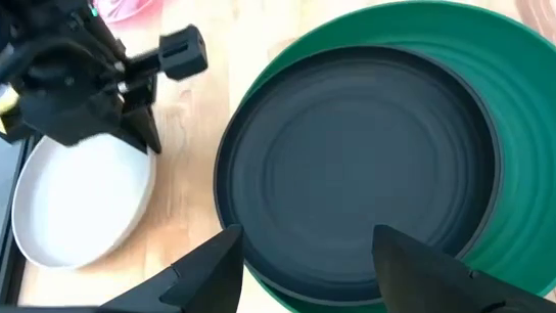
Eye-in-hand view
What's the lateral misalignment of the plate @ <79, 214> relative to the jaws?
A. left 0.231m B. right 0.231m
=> A
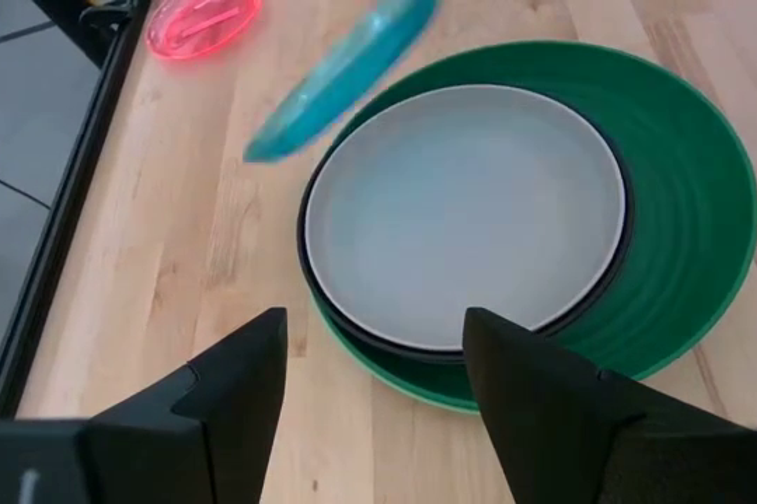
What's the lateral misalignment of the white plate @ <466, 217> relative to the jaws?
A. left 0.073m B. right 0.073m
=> B
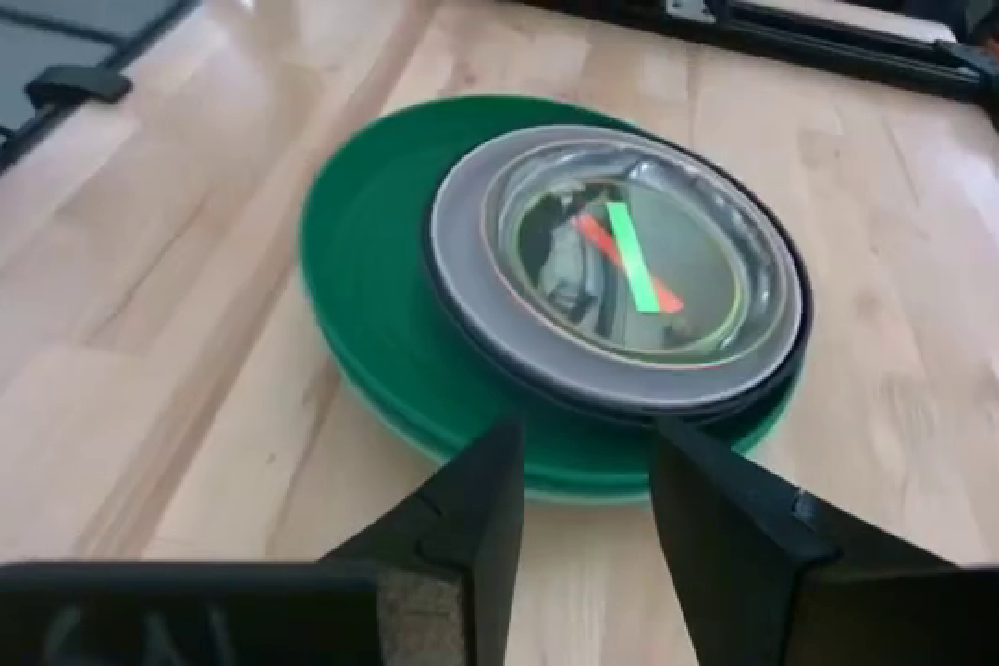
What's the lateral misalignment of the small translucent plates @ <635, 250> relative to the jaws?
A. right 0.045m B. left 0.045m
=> A
